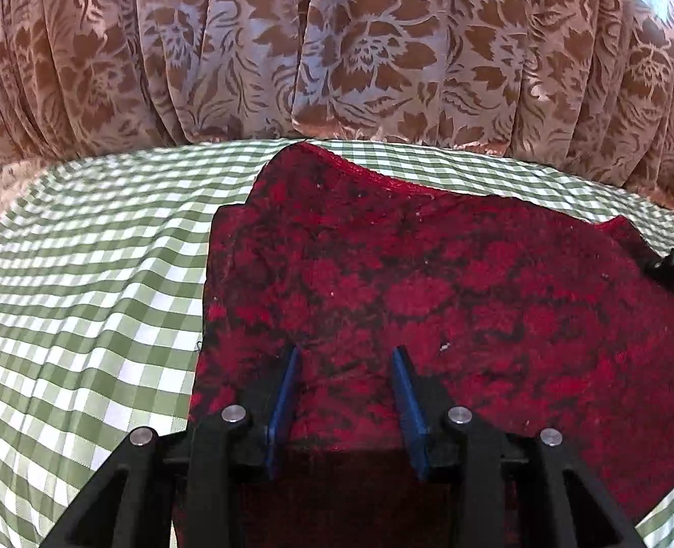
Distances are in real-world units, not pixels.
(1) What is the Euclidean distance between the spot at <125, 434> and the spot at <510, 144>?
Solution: 62.6 centimeters
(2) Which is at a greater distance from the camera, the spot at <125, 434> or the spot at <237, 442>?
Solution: the spot at <125, 434>
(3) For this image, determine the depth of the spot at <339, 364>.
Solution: 11.3 centimeters
